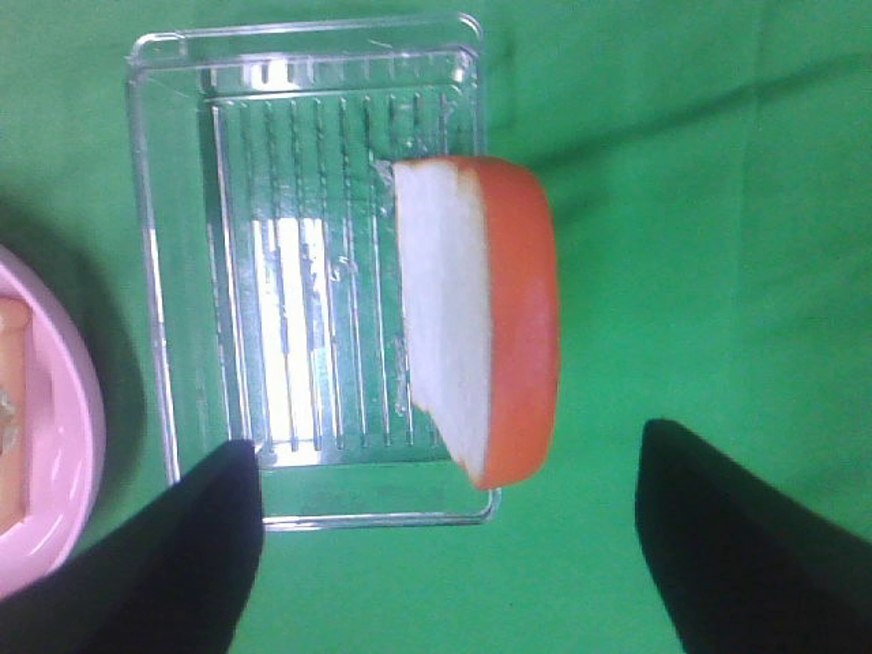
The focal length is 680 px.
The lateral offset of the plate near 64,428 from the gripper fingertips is 0.169 meters to the left.
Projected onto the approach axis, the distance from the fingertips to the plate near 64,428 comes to 0.181 meters.
